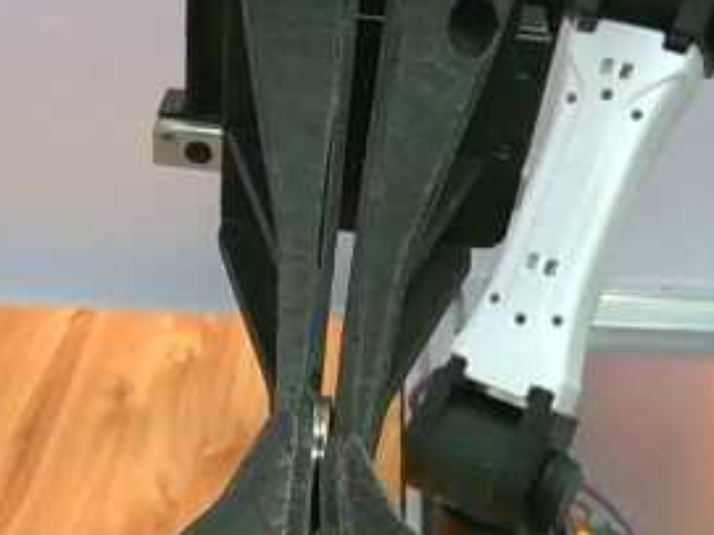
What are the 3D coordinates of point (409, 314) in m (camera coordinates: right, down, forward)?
(0.010, 0.009, 0.192)

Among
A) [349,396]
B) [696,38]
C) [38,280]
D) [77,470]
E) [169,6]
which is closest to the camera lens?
[349,396]

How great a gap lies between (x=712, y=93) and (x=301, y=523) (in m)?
0.736

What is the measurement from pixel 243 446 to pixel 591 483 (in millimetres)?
234

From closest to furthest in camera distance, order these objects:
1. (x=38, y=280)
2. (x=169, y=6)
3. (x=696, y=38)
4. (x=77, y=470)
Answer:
(x=696, y=38) < (x=77, y=470) < (x=169, y=6) < (x=38, y=280)

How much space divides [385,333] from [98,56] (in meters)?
0.666

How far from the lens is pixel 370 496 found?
4.37 inches

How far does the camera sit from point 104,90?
0.786 metres

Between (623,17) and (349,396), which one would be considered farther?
(623,17)

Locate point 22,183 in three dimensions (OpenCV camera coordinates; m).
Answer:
(-0.271, -0.068, 0.828)

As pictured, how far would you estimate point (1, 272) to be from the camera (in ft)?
2.874

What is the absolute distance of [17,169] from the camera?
82.3cm

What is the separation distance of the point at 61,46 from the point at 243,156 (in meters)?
0.625

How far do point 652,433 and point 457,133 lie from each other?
2.000ft

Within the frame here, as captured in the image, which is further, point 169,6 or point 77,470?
point 169,6

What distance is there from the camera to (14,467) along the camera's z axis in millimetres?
672

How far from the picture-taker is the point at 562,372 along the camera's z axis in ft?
1.675

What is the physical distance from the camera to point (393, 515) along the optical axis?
0.348ft

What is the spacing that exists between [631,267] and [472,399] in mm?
377

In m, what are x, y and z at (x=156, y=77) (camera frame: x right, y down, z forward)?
(-0.151, -0.142, 0.778)

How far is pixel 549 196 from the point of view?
522 mm

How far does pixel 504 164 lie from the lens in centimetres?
20.7

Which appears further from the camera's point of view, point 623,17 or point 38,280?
point 38,280
